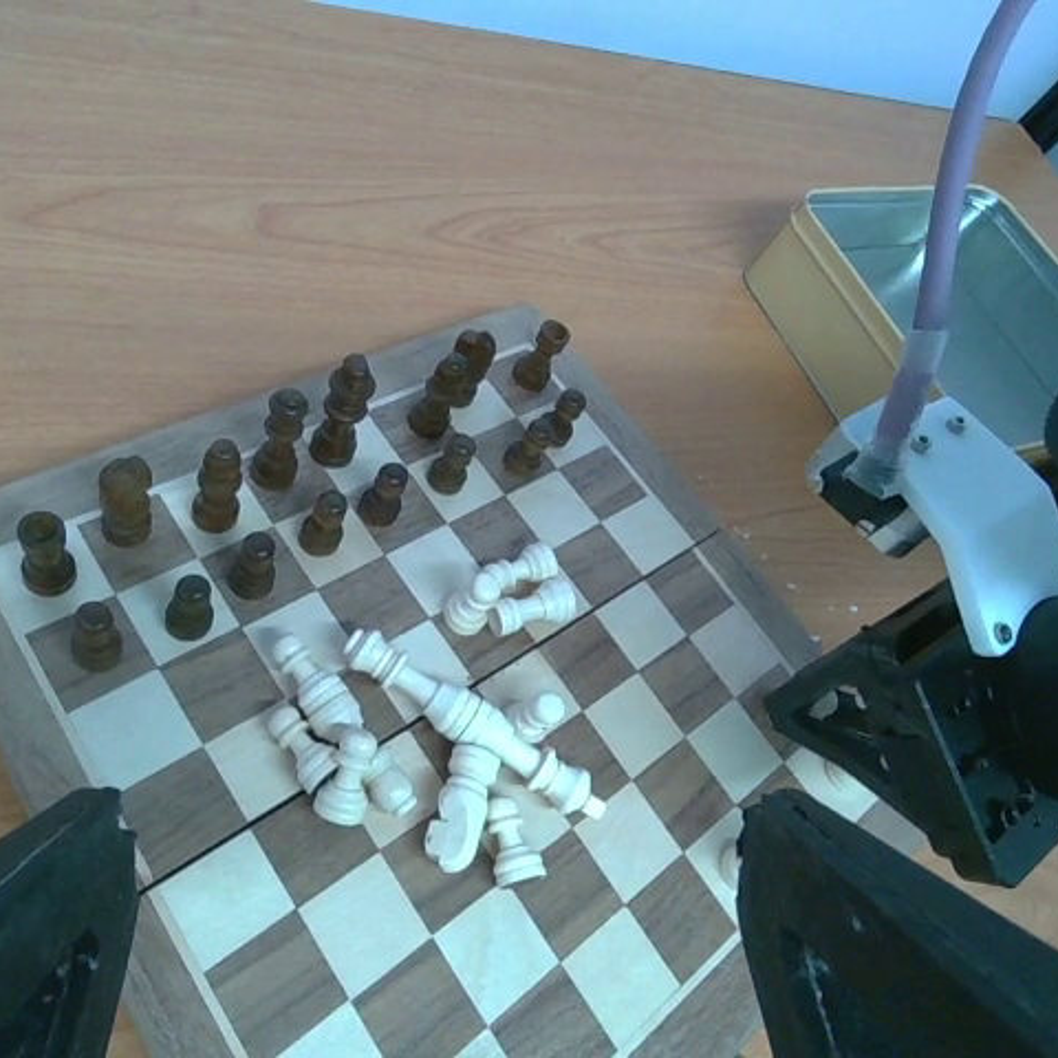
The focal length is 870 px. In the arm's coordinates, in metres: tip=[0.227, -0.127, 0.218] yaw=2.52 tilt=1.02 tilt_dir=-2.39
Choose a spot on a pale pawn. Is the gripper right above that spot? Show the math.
Pale pawn: at (549, 605)
Where the gripper would land: (246, 976)
Gap right in the picture ≈ 0.095 m
Gap up in the picture ≈ 0.125 m
Picture right, in the arm's axes = (cos(yaw), sin(yaw)) = (cos(2.52), sin(2.52)) = (-0.813, 0.582)
Picture up, in the arm's axes = (-sin(yaw), cos(yaw)) = (-0.582, -0.813)
Move = gap right · picture right + gap up · picture up = 0.095 · (-0.813, 0.582) + 0.125 · (-0.582, -0.813) = (-0.150, -0.046) m
New position = tip + move = (0.227, -0.127) + (-0.150, -0.046) = (0.077, -0.173) m
Length of the move = √((-0.150)² + (-0.046)²) = 0.157 m
Lined up (within 0.02 m)? 0.157 ≥ 0.02, so no
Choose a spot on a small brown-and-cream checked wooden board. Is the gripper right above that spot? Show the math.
Small brown-and-cream checked wooden board: at (294, 935)
Where the gripper would land: (246, 976)
Gap right in the picture ≈ 0.013 m
Gap up in the picture ≈ 0.012 m
Picture right, in the arm's axes = (cos(yaw), sin(yaw)) = (cos(2.52), sin(2.52)) = (-0.813, 0.582)
Picture up, in the arm's axes = (-sin(yaw), cos(yaw)) = (-0.582, -0.813)
Move = gap right · picture right + gap up · picture up = 0.013 · (-0.813, 0.582) + 0.012 · (-0.582, -0.813) = (-0.018, -0.002) m
New position = tip + move = (0.227, -0.127) + (-0.018, -0.002) = (0.209, -0.129) m
Length of the move = √((-0.018)² + (-0.002)²) = 0.018 m
Lined up (within 0.02 m)? 0.018 < 0.02, so yes
